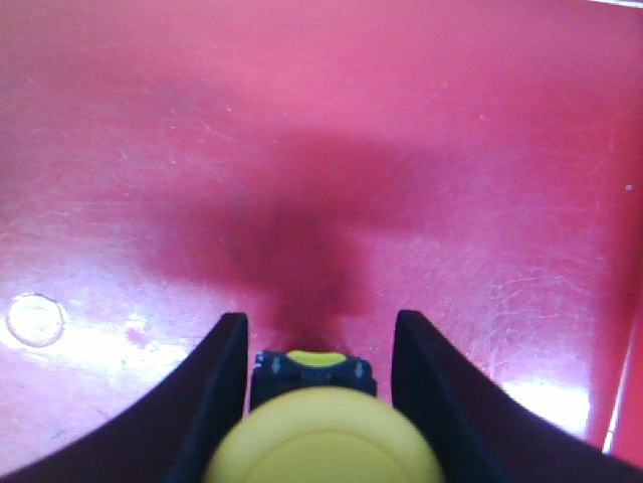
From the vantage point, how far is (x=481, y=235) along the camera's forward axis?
15.4cm

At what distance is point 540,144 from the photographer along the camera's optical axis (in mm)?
151

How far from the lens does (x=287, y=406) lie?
3.40 inches

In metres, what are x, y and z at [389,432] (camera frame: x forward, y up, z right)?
(0.085, -0.034, 0.011)

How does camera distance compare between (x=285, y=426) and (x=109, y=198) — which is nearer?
(x=285, y=426)

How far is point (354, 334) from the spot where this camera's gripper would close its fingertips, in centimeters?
3.7

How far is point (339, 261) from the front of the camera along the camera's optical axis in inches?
6.04

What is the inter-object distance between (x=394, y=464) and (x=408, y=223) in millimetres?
83

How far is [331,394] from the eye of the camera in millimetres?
88

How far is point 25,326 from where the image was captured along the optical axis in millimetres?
153

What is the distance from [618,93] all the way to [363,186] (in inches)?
3.18

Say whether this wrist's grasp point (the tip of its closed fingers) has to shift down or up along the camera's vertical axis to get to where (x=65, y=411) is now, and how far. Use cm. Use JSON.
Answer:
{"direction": "down", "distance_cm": 2.7}

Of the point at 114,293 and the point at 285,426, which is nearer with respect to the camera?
the point at 285,426

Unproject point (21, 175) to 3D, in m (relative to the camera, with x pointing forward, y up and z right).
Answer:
(0.148, 0.015, -0.089)

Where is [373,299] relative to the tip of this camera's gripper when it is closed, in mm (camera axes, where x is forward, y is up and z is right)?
(35, 8, 16)

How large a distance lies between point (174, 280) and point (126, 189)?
0.031 m

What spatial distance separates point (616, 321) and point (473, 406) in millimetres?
105

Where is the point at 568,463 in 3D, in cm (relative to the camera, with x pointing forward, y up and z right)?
(6.2, -2.9, 3.0)

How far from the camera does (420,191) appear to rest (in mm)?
152

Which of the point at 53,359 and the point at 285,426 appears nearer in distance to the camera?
the point at 285,426

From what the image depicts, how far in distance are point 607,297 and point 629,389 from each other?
0.097ft

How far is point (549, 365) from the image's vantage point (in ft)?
0.525

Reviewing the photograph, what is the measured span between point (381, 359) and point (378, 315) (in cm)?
1.4

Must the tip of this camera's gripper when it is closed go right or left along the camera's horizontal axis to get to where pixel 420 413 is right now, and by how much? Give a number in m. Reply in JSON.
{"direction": "right", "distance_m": 0.018}

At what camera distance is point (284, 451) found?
0.082 m
